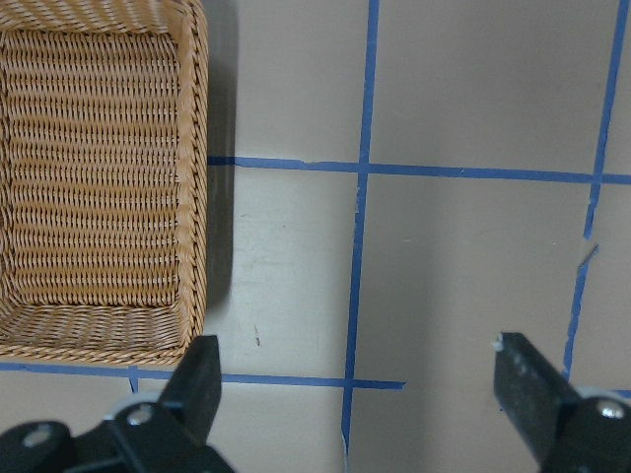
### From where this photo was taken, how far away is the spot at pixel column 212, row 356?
approx. 13.5cm

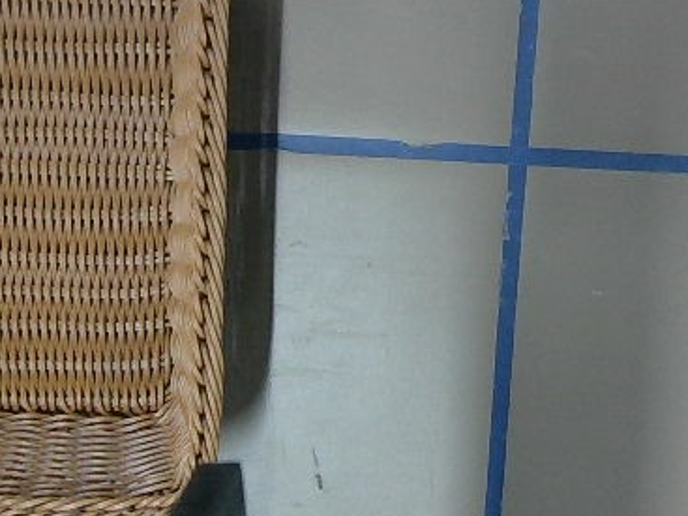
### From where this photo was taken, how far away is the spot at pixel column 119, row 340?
approx. 50.4cm

